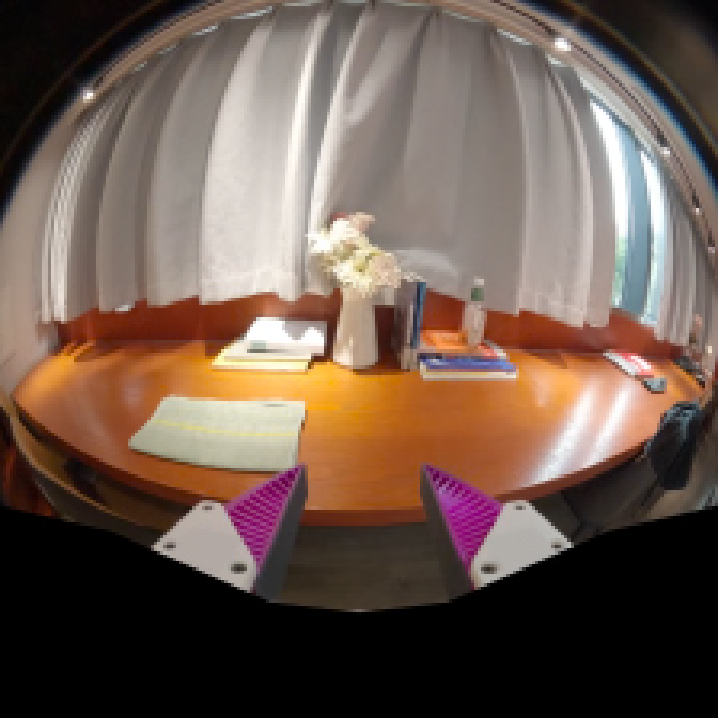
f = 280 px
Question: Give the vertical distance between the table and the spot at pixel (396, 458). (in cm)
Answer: around 0.0 centimetres

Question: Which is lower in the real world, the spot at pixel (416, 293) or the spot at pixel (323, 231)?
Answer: the spot at pixel (416, 293)

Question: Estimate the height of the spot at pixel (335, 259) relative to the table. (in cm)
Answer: around 28.5 centimetres

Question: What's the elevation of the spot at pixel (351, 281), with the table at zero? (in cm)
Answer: around 24.1 centimetres

